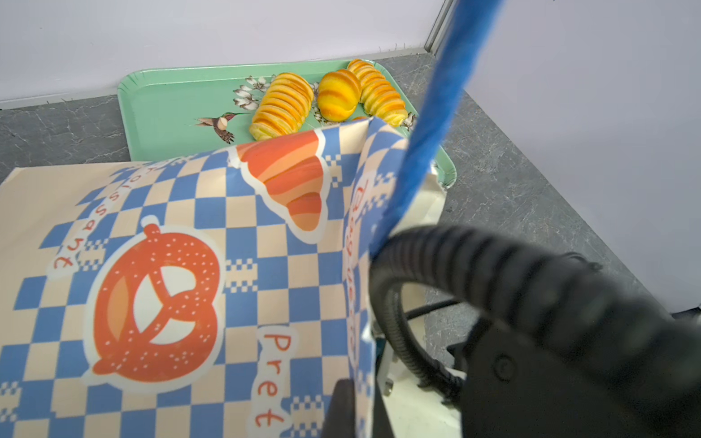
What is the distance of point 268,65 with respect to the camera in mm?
526

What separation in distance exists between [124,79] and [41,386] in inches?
16.00

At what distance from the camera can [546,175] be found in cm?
61.0

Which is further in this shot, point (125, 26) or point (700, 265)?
point (700, 265)

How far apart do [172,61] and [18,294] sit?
414 millimetres

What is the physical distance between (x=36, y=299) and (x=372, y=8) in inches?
25.47

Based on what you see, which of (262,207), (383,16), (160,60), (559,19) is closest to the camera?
(262,207)

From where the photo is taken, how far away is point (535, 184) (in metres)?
0.584

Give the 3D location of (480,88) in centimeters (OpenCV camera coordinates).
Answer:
(29.0, -27.1, 67.9)

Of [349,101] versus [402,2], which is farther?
[402,2]

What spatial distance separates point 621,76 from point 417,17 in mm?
402

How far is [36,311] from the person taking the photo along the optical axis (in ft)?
0.509

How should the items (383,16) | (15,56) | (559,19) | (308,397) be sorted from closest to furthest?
(308,397) < (15,56) < (559,19) < (383,16)

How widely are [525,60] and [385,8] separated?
0.294m

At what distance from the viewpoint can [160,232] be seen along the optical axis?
0.542 ft

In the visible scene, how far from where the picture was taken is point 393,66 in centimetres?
66.2

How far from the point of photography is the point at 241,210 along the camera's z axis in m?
0.166

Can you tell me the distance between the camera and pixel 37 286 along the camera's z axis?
16.1cm

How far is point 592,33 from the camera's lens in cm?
51.1

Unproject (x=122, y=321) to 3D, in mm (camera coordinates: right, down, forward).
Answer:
(-115, 48, 151)

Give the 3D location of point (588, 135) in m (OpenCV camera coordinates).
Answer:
(0.424, -0.139, 0.542)

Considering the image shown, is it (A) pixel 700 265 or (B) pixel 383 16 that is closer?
(A) pixel 700 265

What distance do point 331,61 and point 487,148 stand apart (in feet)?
1.132
